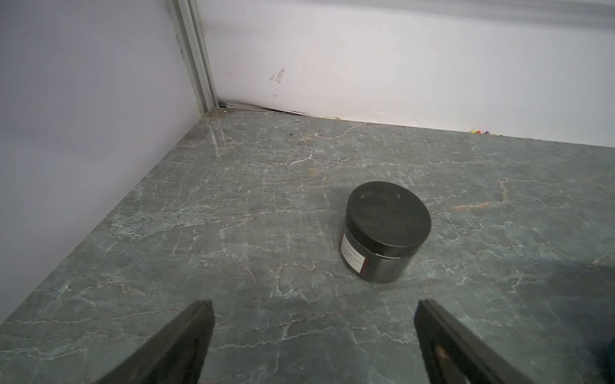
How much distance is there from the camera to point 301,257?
0.709 ft

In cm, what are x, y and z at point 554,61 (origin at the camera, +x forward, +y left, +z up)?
(34.5, -39.2, 19.2)

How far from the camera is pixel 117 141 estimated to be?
0.882 ft

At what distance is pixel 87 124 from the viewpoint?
0.772 feet

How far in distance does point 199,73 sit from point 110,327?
1.259ft

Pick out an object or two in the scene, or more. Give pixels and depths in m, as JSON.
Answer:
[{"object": "black jar", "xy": [386, 229], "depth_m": 0.169}]

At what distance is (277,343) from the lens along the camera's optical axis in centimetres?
16.7

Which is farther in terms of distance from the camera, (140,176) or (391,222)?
(140,176)

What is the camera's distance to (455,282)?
0.669 ft

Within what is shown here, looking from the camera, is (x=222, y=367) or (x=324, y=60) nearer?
(x=222, y=367)

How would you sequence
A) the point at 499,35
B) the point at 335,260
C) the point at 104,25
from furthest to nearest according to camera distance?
1. the point at 499,35
2. the point at 104,25
3. the point at 335,260

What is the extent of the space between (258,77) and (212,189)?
0.247m

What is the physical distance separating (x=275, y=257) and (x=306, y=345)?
0.247ft

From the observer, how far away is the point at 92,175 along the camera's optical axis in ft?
0.792

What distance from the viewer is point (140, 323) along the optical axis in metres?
0.173

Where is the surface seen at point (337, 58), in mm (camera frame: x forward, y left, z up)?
(377, -48, 215)

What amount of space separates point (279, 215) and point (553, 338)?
0.259 metres

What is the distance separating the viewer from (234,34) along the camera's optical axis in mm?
376
